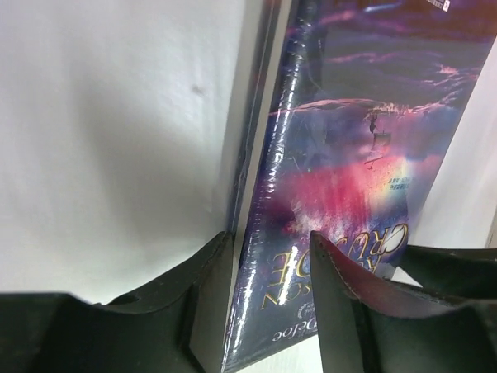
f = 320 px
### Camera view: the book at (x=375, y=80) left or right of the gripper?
Right.

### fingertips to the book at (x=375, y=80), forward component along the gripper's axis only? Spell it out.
Five centimetres.

